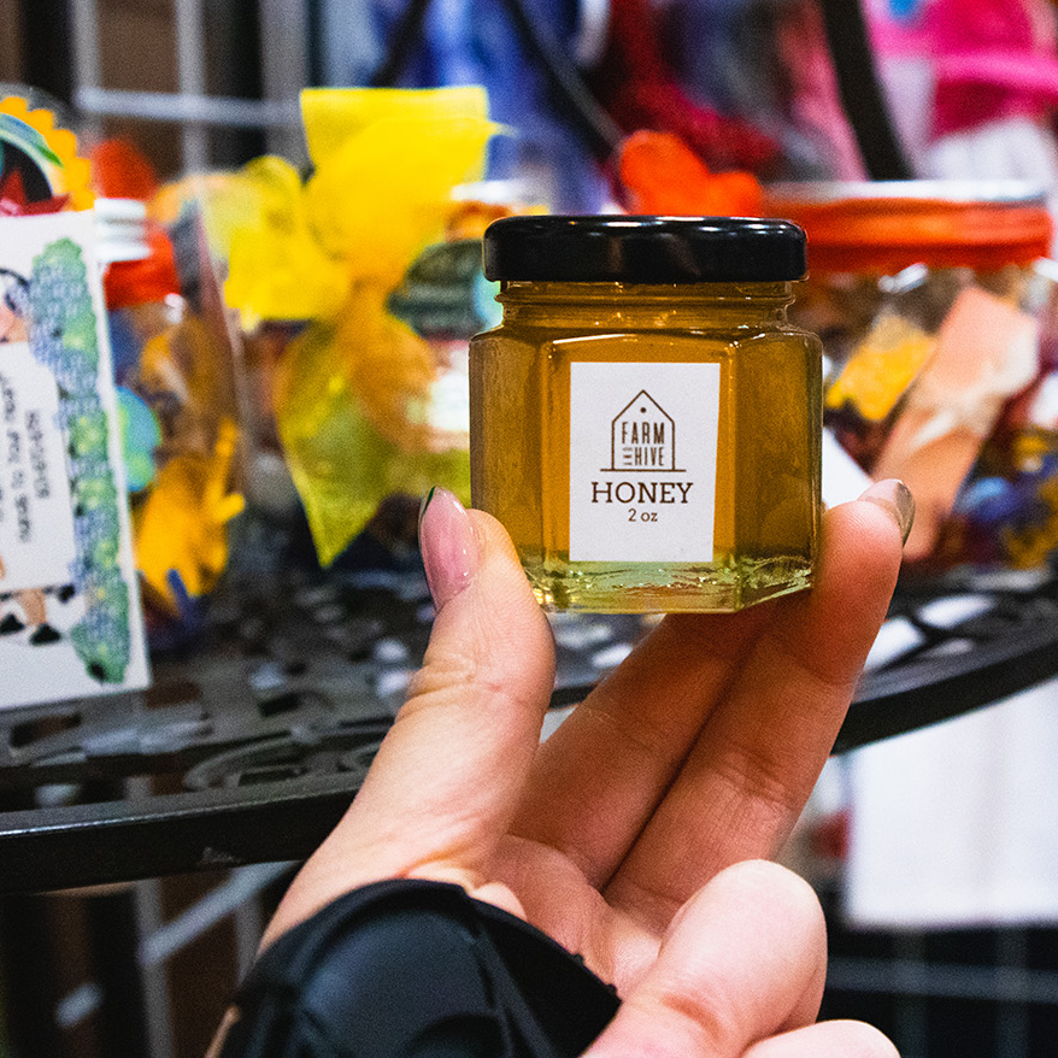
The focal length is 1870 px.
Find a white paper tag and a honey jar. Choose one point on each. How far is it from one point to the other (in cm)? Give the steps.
White paper tag: pixel (645, 462), depth ≈ 26.2 cm
Honey jar: pixel (650, 410), depth ≈ 26.1 cm
Gap in the image plane ≈ 0.7 cm
Depth gap = 26.2 - 26.1 = 0.1 cm
Total distance = sqrt(gap in the image plane^2 + depth gap^2) = sqrt(0.7^2 + 0.1^2) = 0.7 cm
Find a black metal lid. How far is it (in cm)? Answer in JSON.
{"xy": [642, 250], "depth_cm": 25.7}
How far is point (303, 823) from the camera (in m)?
0.264
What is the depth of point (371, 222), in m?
0.351
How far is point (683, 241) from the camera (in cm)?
25.8
